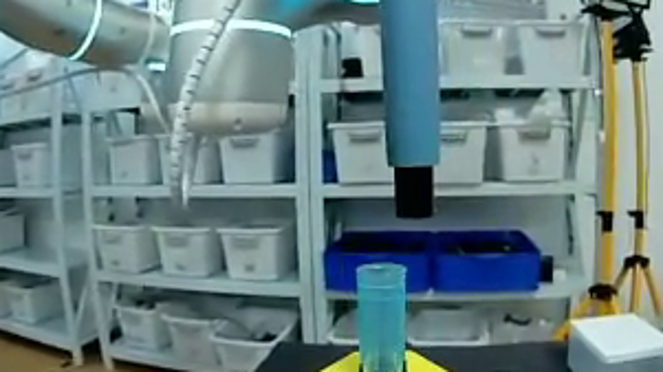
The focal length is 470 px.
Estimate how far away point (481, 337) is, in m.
1.85
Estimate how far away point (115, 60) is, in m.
0.55
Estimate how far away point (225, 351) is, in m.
1.78
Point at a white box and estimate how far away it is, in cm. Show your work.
Location: (261, 247)
Edges: (254, 223), (263, 280)
Size in pixels = sqrt((263 - 254)^2 + (280 - 223)^2) = 58 px
Real size: about 25.1 cm
Distance from the camera = focal length * real size / size in pixels = 470 * 25.1 / 58 = 203.4 cm
